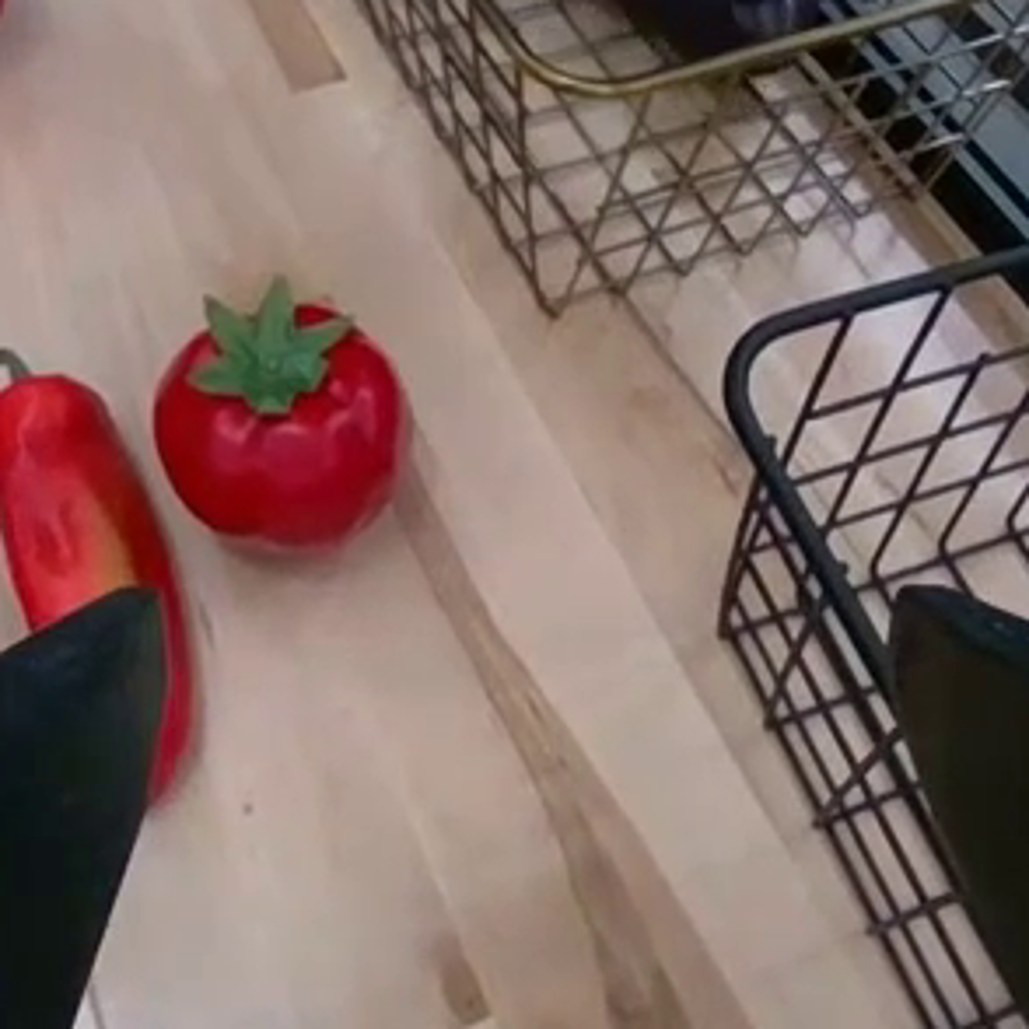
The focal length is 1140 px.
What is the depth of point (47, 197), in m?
0.400
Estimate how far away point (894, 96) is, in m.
0.435
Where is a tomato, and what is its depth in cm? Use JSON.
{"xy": [281, 418], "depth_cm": 28.7}
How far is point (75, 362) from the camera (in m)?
0.366
